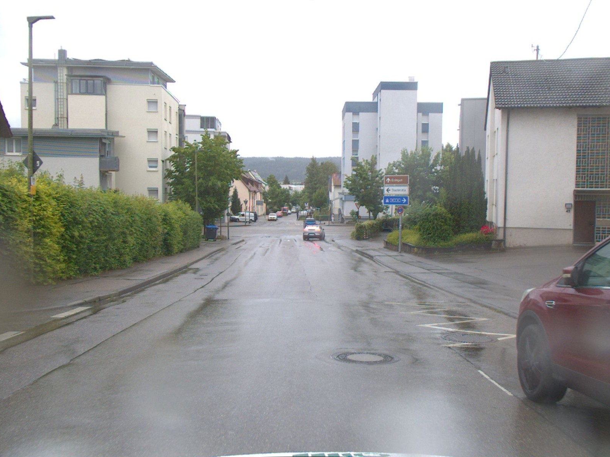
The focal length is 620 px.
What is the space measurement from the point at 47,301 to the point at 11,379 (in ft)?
22.8

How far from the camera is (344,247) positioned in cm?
3455

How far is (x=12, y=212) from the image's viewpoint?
13766mm

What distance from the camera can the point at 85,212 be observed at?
57.7 feet

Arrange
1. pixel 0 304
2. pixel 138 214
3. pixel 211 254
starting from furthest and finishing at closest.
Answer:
pixel 211 254 > pixel 138 214 > pixel 0 304

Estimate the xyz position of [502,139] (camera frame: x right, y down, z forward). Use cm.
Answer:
(1008, -432, 3139)

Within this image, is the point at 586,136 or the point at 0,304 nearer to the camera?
the point at 0,304

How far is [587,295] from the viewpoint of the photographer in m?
4.87

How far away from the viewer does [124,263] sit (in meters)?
21.4

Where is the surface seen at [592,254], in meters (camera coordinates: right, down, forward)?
(2.38, 0.21, 5.09)

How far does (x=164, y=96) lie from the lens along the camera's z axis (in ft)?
197

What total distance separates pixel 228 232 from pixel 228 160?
28.7 feet

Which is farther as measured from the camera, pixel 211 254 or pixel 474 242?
pixel 211 254

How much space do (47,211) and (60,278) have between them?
2.06 m

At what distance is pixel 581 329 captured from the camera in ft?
16.1

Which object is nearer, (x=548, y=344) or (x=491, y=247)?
(x=548, y=344)

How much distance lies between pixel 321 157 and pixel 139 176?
30.3 metres

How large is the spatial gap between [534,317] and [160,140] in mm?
56828

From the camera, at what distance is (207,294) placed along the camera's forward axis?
569 inches

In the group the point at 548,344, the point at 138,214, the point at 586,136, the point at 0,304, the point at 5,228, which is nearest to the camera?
the point at 548,344

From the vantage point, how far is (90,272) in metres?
18.3

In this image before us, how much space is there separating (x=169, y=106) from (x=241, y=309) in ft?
183

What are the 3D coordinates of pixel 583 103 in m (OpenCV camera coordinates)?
(13.56, -5.81, 29.91)
